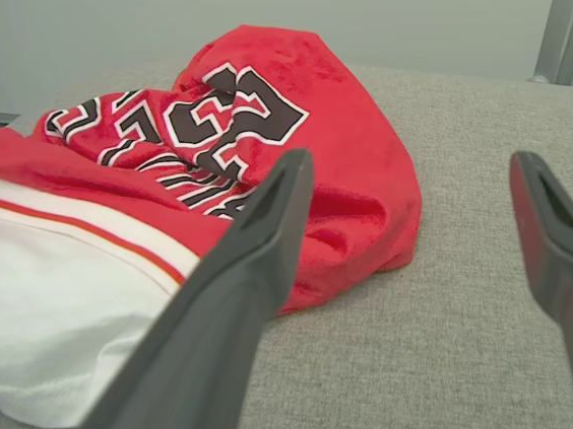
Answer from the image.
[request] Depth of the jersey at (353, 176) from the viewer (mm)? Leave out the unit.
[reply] 238
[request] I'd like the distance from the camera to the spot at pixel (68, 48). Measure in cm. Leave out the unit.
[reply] 84.3
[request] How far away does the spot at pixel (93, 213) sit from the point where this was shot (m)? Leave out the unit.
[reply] 0.243
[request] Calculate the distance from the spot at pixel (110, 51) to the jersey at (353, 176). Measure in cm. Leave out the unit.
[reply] 70.7
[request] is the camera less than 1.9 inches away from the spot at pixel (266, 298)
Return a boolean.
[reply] false
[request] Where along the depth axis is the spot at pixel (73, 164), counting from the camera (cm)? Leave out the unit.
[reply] 25.5
